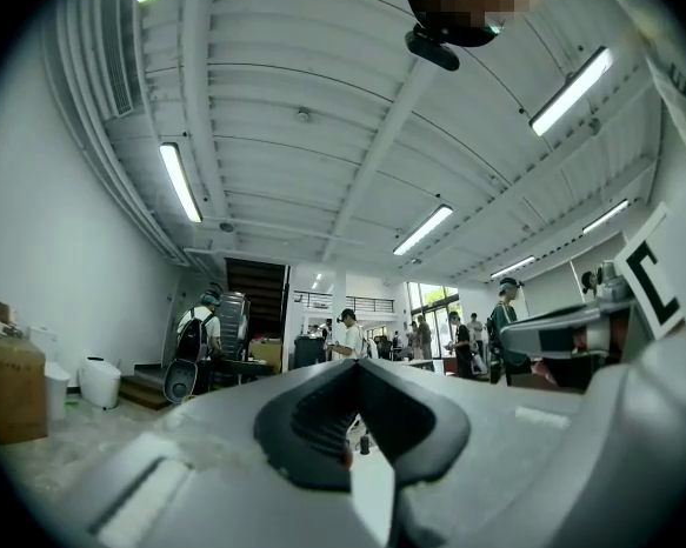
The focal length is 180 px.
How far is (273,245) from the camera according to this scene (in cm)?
314.2

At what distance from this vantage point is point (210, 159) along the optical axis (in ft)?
4.603

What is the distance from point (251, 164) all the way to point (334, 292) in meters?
2.460

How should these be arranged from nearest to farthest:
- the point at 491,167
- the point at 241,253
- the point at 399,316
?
the point at 491,167, the point at 241,253, the point at 399,316

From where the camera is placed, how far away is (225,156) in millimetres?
1514

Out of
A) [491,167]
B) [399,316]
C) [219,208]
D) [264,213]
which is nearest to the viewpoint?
[491,167]

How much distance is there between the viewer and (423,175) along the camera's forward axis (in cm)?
175.2

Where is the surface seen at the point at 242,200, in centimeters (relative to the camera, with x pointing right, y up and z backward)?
(-136.2, 98.6, -213.2)

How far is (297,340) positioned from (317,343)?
0.360 m

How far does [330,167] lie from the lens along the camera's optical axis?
1.729 meters

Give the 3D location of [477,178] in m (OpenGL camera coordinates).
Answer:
(1.613, 1.160, -1.652)

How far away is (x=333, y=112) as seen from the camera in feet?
3.903

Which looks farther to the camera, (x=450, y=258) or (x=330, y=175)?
(x=450, y=258)

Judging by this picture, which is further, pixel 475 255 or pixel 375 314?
pixel 375 314

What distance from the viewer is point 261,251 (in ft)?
10.002

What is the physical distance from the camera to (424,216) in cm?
239.3

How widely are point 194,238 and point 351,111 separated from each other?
3.341 metres

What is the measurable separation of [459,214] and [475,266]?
2.360 metres

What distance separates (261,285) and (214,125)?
3071 millimetres

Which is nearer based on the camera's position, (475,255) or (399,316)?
(475,255)

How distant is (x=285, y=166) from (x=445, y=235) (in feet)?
8.812

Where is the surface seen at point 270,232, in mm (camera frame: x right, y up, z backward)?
(-1226, 694, -2824)

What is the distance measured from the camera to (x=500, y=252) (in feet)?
10.348
